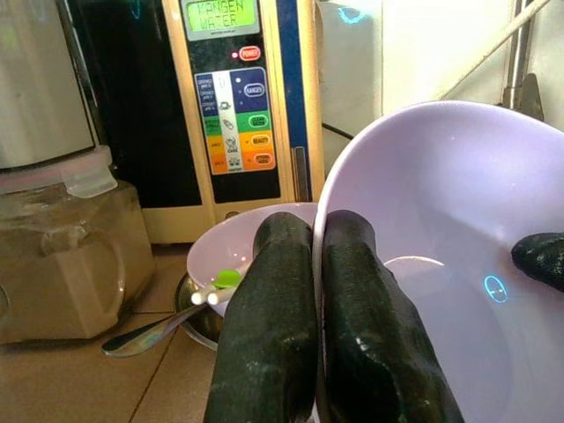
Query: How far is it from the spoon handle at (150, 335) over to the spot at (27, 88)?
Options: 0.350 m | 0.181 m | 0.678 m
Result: 0.181 m
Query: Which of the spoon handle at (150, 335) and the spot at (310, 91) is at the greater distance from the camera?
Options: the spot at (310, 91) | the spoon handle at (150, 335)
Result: the spot at (310, 91)
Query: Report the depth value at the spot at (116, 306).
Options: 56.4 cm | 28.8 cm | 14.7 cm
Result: 28.8 cm
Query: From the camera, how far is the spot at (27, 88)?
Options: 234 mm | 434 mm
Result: 234 mm
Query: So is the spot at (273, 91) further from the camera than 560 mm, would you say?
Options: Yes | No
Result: No
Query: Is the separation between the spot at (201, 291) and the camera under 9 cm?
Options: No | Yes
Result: No
